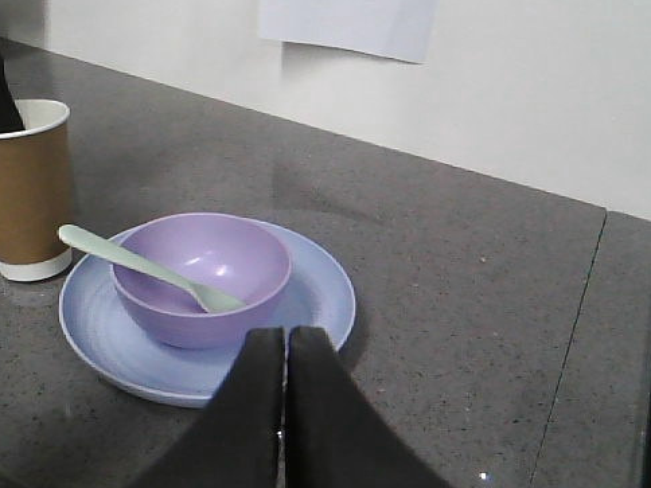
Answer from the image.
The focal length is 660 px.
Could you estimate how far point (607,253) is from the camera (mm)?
687 mm
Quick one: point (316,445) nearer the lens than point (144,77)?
yes
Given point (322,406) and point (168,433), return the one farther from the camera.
point (168,433)
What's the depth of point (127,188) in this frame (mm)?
700 mm
